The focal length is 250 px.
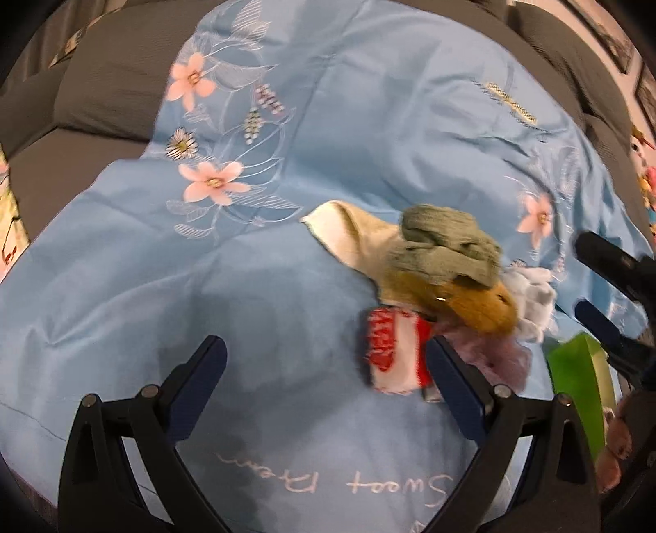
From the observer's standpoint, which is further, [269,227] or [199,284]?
[269,227]

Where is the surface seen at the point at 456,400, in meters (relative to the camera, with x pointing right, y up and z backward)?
(0.049, -0.051, -0.078)

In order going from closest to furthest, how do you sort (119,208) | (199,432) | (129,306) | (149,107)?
(199,432) < (129,306) < (119,208) < (149,107)

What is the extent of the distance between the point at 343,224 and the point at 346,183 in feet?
0.315

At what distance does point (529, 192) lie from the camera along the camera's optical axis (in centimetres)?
29.4

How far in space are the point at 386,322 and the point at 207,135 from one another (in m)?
0.368

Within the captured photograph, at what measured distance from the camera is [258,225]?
0.909 ft

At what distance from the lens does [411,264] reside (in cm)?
17.1

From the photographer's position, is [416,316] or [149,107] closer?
[416,316]

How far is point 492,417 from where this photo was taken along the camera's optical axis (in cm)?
5.8

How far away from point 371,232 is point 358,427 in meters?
0.210

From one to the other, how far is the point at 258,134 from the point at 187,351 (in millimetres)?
317

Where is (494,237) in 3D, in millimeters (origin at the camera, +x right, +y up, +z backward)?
(276, 52, -351)

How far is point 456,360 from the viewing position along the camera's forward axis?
0.087 m

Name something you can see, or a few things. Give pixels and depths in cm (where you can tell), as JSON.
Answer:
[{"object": "grey-green cloth", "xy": [451, 245], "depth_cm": 16.2}, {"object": "cream cloth", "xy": [352, 233], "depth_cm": 29.3}, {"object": "grey sofa", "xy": [102, 90]}, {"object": "light blue bedsheet", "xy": [286, 122], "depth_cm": 31.7}]

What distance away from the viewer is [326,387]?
17.6 centimetres

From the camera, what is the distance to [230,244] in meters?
0.226

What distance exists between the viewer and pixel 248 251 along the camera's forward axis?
234 mm
